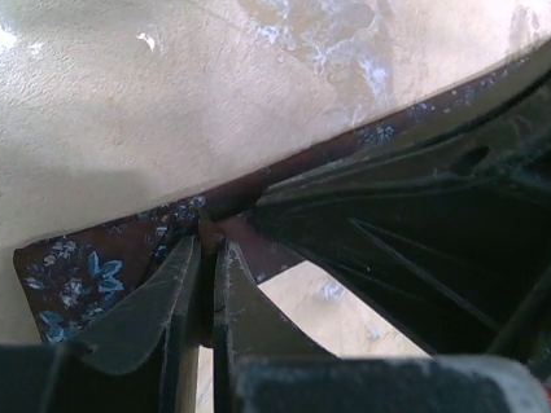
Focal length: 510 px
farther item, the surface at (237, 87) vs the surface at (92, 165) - the surface at (237, 87)
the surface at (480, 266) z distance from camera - 13.5 cm
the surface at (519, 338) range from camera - 12.5 cm
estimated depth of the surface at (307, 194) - 15.1 cm
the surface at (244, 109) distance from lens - 18.8 cm
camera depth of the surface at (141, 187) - 16.4 cm
